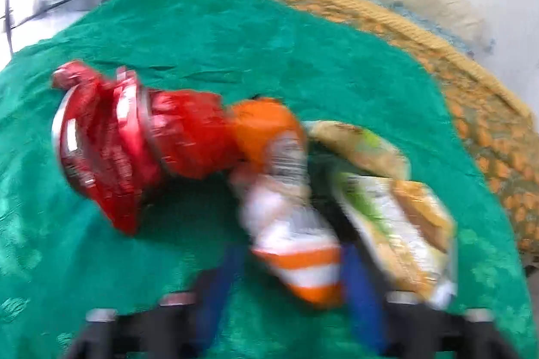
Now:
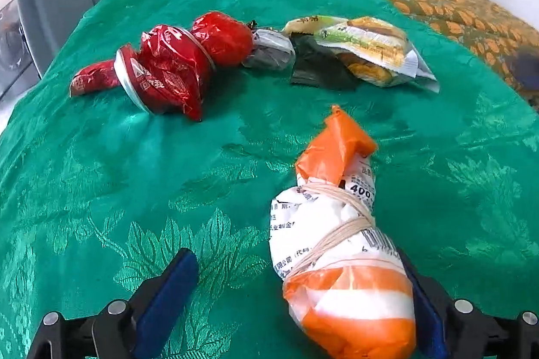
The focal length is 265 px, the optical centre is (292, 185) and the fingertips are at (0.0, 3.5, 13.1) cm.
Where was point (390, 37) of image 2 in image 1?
[430, 248]
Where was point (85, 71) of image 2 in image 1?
[71, 67]
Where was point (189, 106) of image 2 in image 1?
[117, 216]
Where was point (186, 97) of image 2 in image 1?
[116, 203]
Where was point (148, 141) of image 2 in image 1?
[72, 229]
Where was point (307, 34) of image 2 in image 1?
[336, 153]
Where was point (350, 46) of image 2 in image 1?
[370, 233]
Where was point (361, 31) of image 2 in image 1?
[399, 217]
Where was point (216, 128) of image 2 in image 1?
[147, 264]
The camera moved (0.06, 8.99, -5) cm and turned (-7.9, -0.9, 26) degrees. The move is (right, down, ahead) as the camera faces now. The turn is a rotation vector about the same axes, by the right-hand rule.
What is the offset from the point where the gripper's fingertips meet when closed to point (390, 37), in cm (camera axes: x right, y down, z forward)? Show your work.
Match in image 1: (430, 248)
Lens distortion: too large to triangulate
Depth by eye: about 16.2 cm
Right of the camera: about 7.2 cm
Down from the camera: about -10.9 cm
From the fingertips = (right, down, depth) - fingertips = (7.2, -10.9, 16.2) - (0.0, 3.5, 13.1) = (7.2, -14.4, 3.1) cm
If I closed now, would that point be between the fingertips? no
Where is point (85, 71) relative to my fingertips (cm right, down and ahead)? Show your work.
Match in image 1: (71, 67)
Lens distortion: too large to triangulate
Depth by eye: about 19.1 cm
Right of the camera: about -21.4 cm
Down from the camera: about -11.8 cm
From the fingertips = (right, down, depth) - fingertips = (-21.4, -11.8, 19.1) - (0.0, 3.5, 13.1) = (-21.4, -15.3, 6.0) cm
If I closed now, would that point be between the fingertips? no
